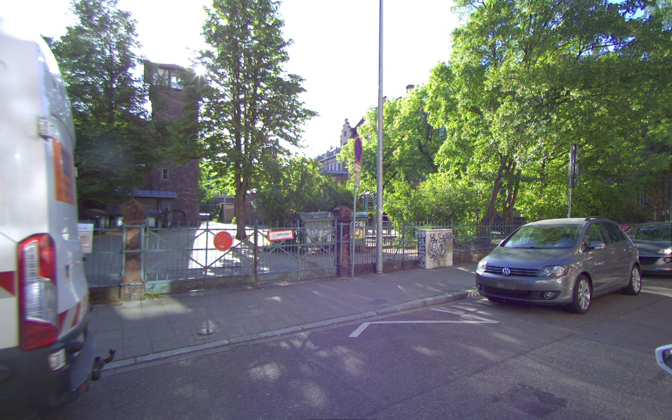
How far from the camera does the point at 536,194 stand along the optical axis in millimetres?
14822

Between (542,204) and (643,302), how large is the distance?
917cm

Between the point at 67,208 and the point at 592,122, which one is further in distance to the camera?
the point at 592,122

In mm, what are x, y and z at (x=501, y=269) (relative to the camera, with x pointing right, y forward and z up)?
(2821, 5990, -950)

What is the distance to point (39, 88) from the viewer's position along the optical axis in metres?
2.17

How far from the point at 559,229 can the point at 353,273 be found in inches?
201

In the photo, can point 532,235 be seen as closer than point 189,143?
Yes

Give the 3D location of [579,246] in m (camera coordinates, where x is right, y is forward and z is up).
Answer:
(4.24, 6.07, -0.57)

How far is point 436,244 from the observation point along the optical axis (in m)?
9.80

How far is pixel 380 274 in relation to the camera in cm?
841

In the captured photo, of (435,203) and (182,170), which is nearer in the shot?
(435,203)

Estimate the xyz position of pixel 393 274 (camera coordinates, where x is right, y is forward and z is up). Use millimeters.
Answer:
(1347, 8473, -1465)

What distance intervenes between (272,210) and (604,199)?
16410 mm

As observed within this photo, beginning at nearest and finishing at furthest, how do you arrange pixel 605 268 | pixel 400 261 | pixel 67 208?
pixel 67 208 < pixel 605 268 < pixel 400 261

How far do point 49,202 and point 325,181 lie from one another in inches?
485

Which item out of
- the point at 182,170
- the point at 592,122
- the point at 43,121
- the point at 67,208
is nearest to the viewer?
the point at 43,121

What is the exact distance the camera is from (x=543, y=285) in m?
5.50

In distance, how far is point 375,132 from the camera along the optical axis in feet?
29.2

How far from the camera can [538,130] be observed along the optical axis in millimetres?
9128

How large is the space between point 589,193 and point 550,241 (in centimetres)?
1169

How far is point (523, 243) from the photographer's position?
21.2 feet

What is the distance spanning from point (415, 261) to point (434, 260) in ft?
1.80

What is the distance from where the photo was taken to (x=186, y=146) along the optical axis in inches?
707
